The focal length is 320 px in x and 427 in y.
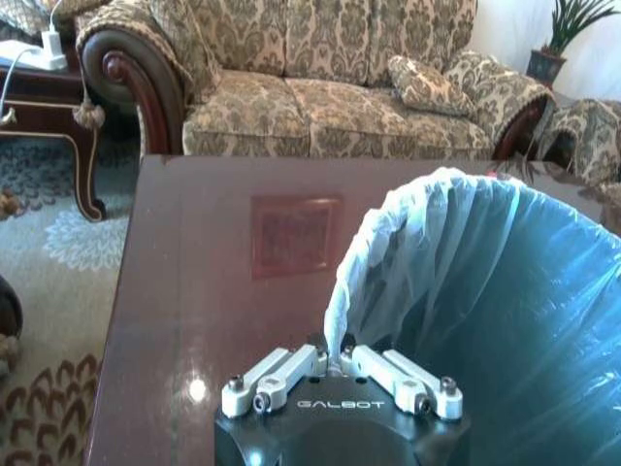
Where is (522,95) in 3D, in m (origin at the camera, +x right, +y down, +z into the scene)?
(1.114, -0.563, 1.686)

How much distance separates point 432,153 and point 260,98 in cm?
87.6

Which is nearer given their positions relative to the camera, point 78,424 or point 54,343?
point 78,424

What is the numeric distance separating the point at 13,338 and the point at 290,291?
817mm

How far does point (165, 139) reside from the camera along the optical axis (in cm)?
123.8

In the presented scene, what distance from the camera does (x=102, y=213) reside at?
138.6 cm

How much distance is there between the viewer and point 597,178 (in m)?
1.582

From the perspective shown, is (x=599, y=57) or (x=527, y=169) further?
(x=599, y=57)

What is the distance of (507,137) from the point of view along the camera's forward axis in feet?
5.776

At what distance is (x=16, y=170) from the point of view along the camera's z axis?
1.512m

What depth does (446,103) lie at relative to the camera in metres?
1.731

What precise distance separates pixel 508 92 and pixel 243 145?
1471mm

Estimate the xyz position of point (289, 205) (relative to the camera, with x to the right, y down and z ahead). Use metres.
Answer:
(-0.067, -0.058, 0.815)

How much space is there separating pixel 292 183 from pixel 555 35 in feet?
8.839

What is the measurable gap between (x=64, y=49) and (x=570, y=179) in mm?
2036

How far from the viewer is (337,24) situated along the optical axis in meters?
1.814

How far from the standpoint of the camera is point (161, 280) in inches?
22.76

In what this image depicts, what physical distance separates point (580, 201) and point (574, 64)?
2425mm

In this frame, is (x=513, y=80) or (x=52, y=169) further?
(x=513, y=80)

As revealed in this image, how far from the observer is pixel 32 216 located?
1353 mm

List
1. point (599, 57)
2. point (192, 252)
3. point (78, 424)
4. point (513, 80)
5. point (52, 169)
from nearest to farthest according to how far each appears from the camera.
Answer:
point (192, 252)
point (78, 424)
point (52, 169)
point (513, 80)
point (599, 57)

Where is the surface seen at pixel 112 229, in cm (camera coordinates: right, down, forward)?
(-88.8, -1.8, 136.1)

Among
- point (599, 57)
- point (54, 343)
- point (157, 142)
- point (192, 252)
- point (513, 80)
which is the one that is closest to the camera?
point (192, 252)
